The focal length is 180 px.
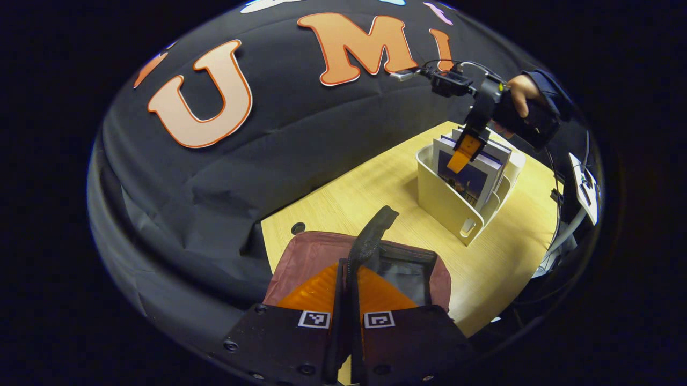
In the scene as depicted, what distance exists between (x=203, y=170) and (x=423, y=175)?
62.3 cm

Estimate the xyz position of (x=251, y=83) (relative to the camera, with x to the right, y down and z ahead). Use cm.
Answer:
(-22.0, -30.8, 27.9)

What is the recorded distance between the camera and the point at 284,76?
0.986ft

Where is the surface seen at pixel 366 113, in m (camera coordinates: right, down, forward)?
(0.080, -0.308, 0.497)

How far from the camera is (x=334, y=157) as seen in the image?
1.929 feet

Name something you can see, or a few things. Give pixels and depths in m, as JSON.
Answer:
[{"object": "books", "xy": [473, 179], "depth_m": 0.278}, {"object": "maroon schoolbag", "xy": [300, 257], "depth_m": 0.374}]

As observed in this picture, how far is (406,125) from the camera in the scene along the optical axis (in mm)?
638

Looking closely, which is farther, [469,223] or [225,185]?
[225,185]

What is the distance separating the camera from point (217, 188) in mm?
442

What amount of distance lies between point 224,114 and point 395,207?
0.578 meters

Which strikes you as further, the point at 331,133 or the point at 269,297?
the point at 331,133

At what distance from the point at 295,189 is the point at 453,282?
1.985 ft

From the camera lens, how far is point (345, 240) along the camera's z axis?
1.289ft

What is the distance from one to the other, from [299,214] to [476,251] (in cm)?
60.1

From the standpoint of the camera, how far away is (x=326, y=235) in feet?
1.314

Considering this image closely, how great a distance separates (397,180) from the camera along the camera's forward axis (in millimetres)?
594

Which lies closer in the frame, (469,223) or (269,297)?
(269,297)

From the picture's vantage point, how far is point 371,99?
45.7 centimetres
